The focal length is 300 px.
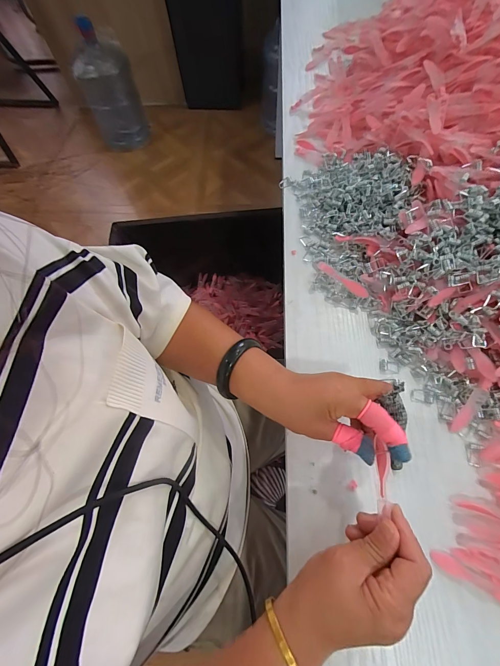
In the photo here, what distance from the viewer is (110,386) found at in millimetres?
239

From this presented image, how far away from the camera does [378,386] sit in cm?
27.7

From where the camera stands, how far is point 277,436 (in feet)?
1.680

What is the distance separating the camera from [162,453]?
0.264m

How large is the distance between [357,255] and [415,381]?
0.603ft

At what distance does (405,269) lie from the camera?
0.374m

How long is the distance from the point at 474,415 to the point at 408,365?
0.083 m

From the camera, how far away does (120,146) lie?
5.232 ft

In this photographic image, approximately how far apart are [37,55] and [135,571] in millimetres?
2915

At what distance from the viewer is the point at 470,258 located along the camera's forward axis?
0.343 m

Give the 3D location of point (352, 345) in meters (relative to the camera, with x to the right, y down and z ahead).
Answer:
(0.129, 0.015, 0.380)

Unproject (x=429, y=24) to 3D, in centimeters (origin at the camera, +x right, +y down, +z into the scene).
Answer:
(27.6, -47.5, 46.5)

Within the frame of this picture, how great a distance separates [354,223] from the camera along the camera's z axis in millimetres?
430

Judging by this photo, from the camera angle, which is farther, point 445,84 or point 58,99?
point 58,99

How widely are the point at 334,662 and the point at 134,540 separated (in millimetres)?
212

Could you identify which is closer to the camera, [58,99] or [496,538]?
[496,538]

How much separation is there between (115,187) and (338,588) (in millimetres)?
1790

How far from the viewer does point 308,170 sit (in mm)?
505

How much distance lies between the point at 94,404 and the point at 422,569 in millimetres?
264

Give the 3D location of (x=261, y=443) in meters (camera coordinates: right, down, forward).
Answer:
(0.019, 0.183, 0.499)

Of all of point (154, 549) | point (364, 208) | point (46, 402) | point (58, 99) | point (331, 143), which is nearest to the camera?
point (46, 402)

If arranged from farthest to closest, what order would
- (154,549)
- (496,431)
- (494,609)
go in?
1. (496,431)
2. (494,609)
3. (154,549)

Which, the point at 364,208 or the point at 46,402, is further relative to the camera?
the point at 364,208
